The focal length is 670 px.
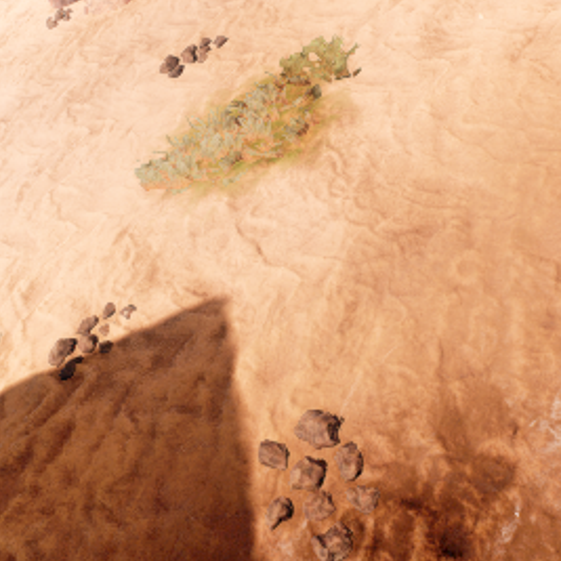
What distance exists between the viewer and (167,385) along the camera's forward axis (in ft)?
11.3

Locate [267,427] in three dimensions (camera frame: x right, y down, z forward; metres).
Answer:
(-0.03, 0.61, 3.02)

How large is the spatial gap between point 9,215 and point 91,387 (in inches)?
90.0

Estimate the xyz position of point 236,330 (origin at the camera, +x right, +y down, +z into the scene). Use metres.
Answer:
(-0.20, 0.23, 3.52)

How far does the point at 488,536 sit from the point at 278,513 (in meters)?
0.79

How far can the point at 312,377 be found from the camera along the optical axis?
10.2ft

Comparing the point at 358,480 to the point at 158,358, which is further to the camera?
the point at 158,358

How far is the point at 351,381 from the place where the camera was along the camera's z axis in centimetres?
300

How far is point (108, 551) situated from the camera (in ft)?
9.75

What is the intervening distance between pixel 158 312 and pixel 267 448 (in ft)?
4.13

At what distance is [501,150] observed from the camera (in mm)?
3592

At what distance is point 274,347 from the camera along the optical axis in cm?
333

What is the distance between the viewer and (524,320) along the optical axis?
9.21ft

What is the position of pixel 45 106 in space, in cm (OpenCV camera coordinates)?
(-224, -172, 666)

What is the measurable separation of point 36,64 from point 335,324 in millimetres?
5934

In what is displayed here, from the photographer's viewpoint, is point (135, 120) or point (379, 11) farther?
point (135, 120)

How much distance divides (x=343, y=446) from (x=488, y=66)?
2.70 m

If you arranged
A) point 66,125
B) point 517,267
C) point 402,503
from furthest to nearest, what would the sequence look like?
point 66,125 → point 517,267 → point 402,503

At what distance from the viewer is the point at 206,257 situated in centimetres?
399

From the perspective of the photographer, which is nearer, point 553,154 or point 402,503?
point 402,503

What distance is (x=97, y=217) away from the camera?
189 inches

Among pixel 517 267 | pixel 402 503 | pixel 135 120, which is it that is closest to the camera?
pixel 402 503

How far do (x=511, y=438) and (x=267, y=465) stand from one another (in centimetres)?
99
